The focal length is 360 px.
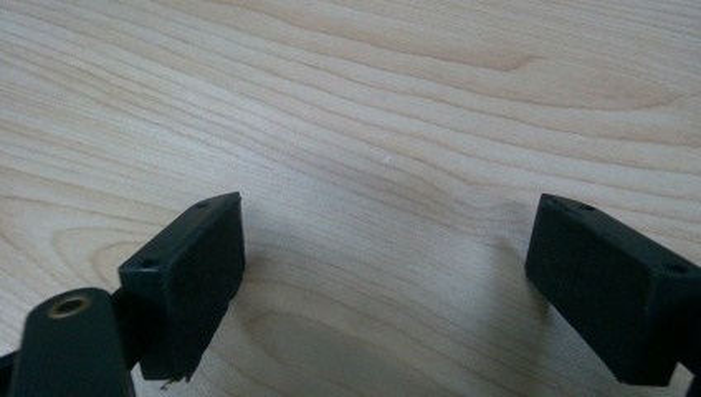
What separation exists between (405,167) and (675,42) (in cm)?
12.6

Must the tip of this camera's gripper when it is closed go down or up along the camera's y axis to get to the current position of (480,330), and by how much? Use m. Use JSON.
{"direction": "down", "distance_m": 0.028}

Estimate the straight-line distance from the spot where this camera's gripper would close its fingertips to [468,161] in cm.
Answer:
3.6

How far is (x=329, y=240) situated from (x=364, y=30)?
0.093 meters

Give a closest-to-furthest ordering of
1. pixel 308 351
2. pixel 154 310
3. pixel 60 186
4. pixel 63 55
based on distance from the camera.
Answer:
1. pixel 154 310
2. pixel 308 351
3. pixel 60 186
4. pixel 63 55

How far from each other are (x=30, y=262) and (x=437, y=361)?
0.389ft

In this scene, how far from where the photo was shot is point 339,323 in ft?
0.314

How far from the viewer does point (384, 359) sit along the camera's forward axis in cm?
9.2

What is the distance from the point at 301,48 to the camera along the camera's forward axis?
0.144 metres

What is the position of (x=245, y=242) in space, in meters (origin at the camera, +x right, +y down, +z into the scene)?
(-0.031, 0.013, 0.107)

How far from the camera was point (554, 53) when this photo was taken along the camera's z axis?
0.462ft

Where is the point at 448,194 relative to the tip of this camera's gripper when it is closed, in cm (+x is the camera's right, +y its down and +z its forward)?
(2.2, -0.8, 0.1)

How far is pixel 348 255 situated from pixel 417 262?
20 mm

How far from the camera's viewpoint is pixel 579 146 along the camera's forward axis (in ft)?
0.396

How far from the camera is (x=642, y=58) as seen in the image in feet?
0.456

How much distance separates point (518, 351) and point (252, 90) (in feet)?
0.395

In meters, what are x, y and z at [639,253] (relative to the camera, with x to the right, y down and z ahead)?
(0.049, 0.010, 0.061)

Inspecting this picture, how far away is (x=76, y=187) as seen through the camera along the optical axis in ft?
0.380

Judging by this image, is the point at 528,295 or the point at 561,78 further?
the point at 561,78

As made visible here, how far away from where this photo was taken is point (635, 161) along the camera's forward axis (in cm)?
11.8

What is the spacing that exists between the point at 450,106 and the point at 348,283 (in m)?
0.073

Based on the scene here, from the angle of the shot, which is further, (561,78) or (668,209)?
(561,78)

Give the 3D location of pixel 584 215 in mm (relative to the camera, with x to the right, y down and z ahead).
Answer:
(49, 4, 75)

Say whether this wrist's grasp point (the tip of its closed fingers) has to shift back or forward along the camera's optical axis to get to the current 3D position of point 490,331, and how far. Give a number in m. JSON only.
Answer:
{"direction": "back", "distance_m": 0.018}

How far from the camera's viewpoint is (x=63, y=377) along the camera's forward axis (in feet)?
0.146

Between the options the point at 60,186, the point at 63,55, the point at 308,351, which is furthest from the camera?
the point at 63,55

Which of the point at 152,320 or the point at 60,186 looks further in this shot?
the point at 60,186
